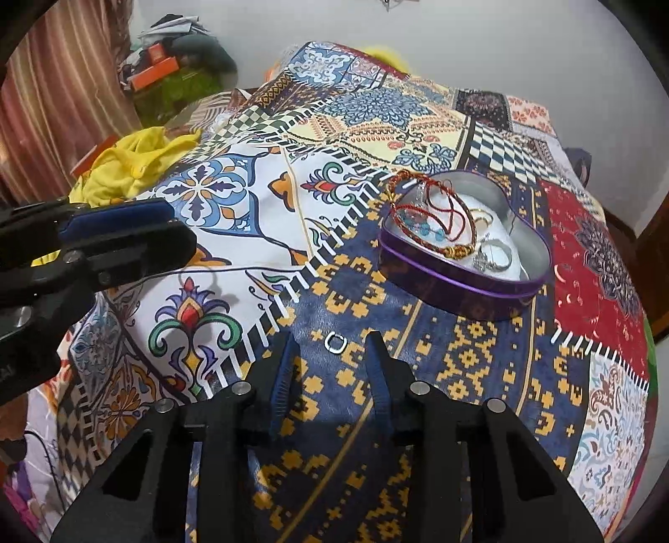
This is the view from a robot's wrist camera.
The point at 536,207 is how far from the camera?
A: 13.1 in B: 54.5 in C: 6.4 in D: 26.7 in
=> C
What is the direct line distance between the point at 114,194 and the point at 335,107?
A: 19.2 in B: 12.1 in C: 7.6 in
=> A
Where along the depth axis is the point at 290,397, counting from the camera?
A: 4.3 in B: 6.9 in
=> A
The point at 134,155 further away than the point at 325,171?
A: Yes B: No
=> A
